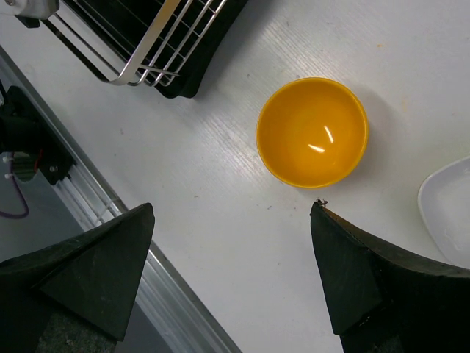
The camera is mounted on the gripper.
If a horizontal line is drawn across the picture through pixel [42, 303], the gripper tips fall above it.
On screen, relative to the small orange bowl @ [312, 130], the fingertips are lower.
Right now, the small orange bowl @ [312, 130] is 20.7 centimetres from the gripper tips.
